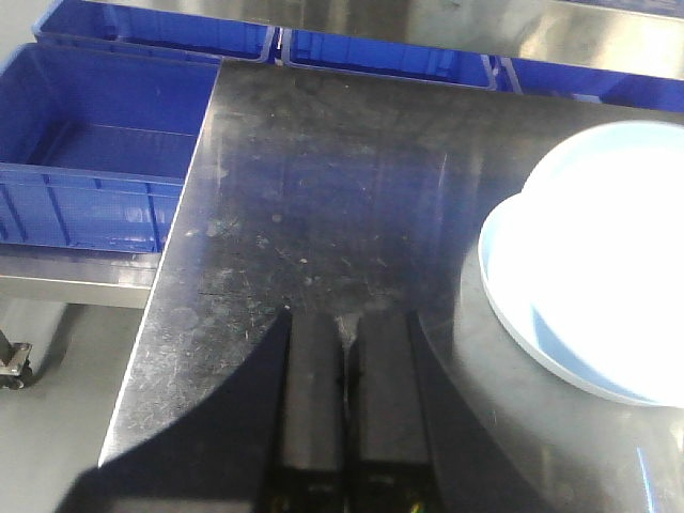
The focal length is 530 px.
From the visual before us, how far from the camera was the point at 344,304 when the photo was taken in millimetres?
343

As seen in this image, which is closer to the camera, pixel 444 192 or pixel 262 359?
pixel 262 359

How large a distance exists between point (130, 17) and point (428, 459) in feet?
4.397

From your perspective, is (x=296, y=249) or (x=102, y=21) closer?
(x=296, y=249)

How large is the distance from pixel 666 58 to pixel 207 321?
18.69 inches

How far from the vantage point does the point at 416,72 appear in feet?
3.507

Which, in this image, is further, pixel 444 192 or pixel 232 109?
pixel 232 109

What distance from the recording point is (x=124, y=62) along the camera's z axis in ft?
3.104

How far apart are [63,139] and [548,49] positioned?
87.0 cm

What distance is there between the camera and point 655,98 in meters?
1.119

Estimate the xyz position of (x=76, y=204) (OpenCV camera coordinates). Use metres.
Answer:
(-0.369, -0.041, 0.777)

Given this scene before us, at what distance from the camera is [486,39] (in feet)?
1.605

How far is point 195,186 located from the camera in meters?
0.400

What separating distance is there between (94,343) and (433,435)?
1.238 m

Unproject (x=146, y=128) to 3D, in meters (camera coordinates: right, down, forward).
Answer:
(-0.360, -0.204, 1.048)

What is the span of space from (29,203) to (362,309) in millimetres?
636

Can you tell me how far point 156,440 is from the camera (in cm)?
7.0

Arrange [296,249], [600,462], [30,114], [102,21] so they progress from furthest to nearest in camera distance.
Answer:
[102,21] > [30,114] > [296,249] > [600,462]

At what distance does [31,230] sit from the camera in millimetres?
820

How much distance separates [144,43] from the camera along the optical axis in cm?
124.5

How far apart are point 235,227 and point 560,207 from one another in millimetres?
212

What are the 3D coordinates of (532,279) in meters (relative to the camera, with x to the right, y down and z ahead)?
(0.120, 0.028, 0.318)

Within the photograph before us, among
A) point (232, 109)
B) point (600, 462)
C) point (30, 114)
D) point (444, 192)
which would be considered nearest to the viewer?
point (600, 462)
